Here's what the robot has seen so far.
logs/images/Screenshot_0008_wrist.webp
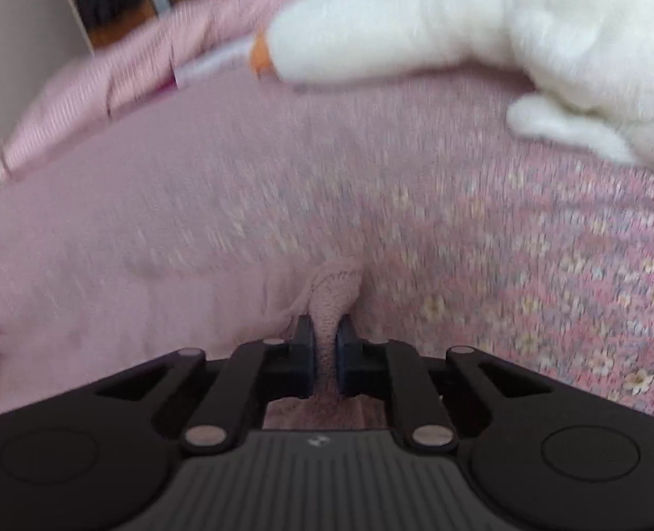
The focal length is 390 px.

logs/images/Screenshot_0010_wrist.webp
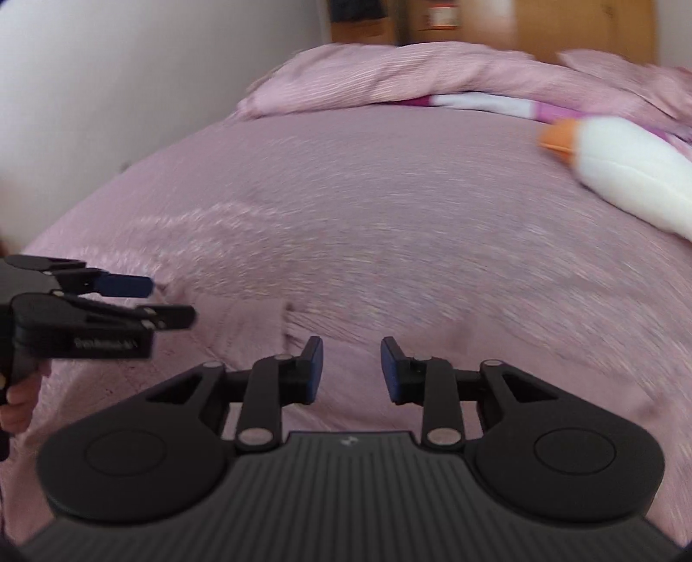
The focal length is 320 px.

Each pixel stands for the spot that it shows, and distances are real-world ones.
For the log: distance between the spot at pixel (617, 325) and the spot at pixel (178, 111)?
2.202m
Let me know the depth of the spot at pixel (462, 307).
0.234m
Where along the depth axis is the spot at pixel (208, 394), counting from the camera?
0.070m
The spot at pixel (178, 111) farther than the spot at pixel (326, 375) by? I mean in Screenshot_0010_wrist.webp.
1.432m
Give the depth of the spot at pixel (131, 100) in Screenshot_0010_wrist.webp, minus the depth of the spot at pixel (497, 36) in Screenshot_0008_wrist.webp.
1.069m
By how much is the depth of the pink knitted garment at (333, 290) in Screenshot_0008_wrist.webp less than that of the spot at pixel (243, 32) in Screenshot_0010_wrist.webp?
1.705m
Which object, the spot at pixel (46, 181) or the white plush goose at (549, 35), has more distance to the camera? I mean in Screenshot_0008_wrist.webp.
the spot at pixel (46, 181)
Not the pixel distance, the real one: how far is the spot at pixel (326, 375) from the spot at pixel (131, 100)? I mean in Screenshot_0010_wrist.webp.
1.948m
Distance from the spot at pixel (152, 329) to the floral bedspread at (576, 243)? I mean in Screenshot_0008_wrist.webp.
0.227m
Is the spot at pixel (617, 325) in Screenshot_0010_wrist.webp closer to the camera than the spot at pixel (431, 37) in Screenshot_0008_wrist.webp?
yes
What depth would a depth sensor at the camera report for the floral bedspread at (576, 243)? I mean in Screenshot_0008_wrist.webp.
0.160m
